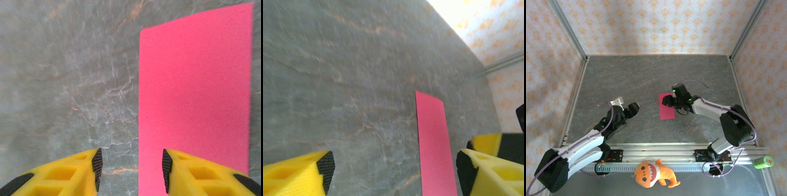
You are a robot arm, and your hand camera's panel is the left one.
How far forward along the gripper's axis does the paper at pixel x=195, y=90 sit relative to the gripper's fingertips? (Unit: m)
0.058

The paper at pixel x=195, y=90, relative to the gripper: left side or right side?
right

